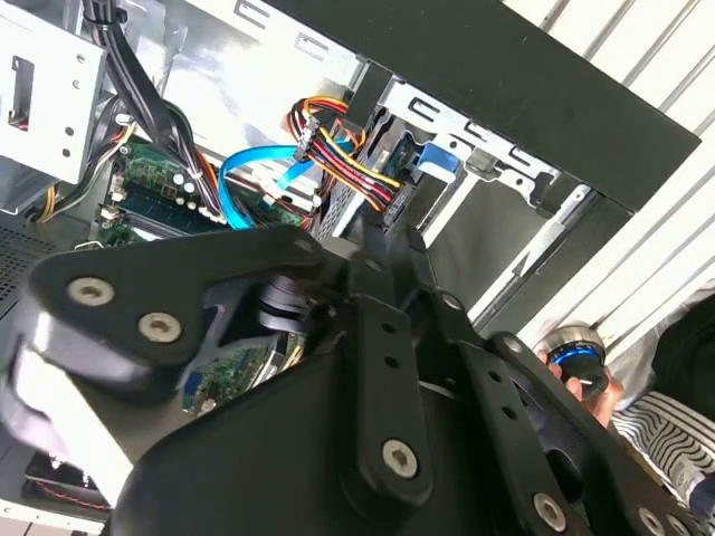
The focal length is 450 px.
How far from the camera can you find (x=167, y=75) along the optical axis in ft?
0.849

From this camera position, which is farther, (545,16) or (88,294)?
(545,16)

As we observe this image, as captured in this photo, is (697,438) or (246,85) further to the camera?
(697,438)

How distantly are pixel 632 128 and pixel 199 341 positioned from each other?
175 millimetres

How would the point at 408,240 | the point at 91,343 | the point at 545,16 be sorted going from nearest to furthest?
the point at 91,343 → the point at 408,240 → the point at 545,16

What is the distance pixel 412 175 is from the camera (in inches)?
7.83

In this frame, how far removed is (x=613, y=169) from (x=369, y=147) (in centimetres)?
11.7

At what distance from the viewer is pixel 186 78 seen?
31.9 cm

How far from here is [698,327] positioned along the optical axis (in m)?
0.721

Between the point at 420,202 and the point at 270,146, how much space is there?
0.265ft

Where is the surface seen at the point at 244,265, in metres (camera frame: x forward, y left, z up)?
(0.094, 0.024, 0.000)

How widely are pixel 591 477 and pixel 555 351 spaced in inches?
15.90

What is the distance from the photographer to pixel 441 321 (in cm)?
11.6

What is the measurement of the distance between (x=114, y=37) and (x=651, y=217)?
42.3 centimetres

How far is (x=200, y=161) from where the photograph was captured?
280 millimetres

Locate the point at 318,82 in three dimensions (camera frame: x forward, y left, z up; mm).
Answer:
(320, 26, 133)

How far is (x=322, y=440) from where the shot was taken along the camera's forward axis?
69 millimetres

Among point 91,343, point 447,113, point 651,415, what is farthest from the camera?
point 651,415

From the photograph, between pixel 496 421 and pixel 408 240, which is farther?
pixel 408 240

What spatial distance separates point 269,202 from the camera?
0.307 metres

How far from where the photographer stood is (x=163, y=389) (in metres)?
0.067

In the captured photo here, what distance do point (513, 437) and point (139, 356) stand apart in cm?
6.3

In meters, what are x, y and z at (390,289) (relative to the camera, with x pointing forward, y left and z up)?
(0.120, -0.009, -0.006)
